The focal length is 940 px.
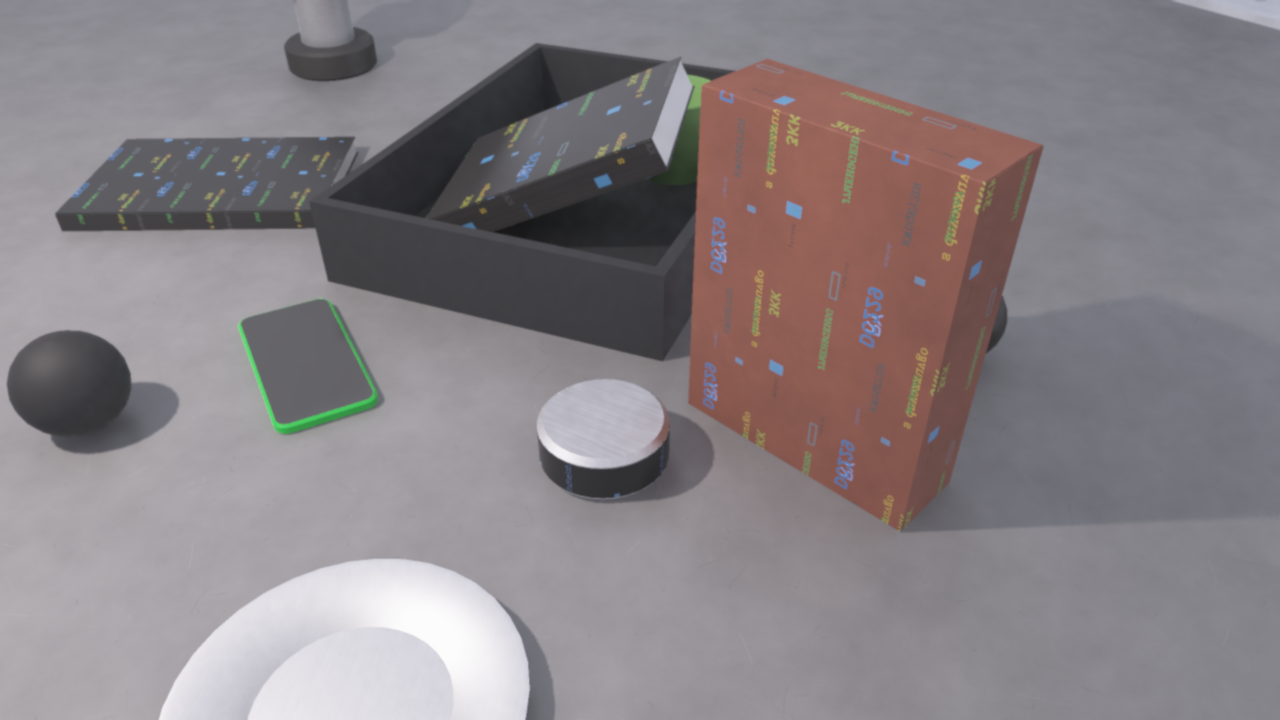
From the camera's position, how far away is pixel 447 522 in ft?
1.885

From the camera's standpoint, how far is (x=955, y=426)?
1.827ft

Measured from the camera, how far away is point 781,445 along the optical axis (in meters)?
0.611

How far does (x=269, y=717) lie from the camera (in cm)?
46.6

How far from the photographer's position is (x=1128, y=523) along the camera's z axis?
0.575m

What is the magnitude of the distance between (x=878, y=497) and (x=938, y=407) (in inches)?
3.08

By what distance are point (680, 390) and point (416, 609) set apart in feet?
0.821

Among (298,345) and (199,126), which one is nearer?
(298,345)

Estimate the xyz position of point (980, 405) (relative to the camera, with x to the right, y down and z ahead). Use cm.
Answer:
(24.0, 3.2, 66.3)

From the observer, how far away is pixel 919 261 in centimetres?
47.2

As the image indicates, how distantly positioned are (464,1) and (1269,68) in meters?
1.093

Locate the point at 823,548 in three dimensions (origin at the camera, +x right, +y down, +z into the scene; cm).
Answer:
(10.9, 11.2, 55.8)

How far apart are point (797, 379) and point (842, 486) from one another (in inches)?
2.94

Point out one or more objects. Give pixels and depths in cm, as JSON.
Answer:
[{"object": "can", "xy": [603, 439], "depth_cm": 58.2}, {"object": "book", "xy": [570, 152], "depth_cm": 77.5}]

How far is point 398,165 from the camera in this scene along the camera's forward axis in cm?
83.1

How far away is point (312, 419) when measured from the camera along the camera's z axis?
0.640 meters

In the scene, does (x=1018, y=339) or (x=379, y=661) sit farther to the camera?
(x=1018, y=339)

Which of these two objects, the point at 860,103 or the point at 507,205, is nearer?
the point at 860,103
